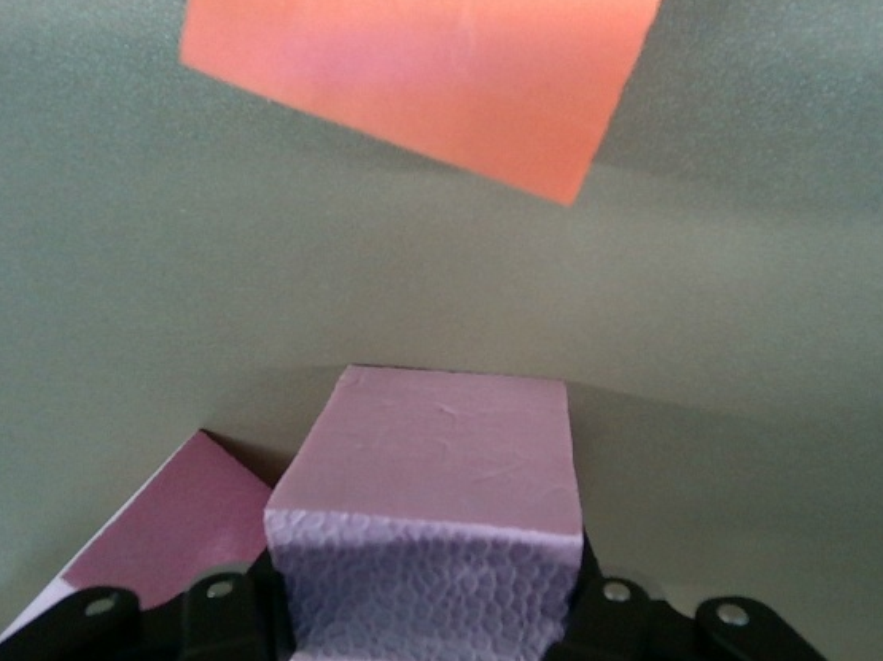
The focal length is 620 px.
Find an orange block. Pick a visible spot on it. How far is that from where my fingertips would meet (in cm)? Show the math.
Where the fingertips would meet: at (437, 551), depth ≈ 16.4 cm
Orange block: at (422, 51), depth ≈ 8.5 cm
Ahead = object depth − fingertip depth = 8.5 − 16.4 = -7.9 cm
Right of the fingertips ≈ 0.3 cm
Down from the fingertips ≈ -9.9 cm
Straight-line distance = √(ahead² + right² + down²) = √((-7.9)² + 0.3² + (-9.9)²) = 12.7 cm
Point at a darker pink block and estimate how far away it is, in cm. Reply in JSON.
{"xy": [171, 526], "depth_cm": 15.7}
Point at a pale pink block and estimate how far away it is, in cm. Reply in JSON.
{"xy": [438, 471], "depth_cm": 12.9}
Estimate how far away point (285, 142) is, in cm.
14.9
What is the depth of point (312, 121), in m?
0.147
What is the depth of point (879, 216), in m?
0.141
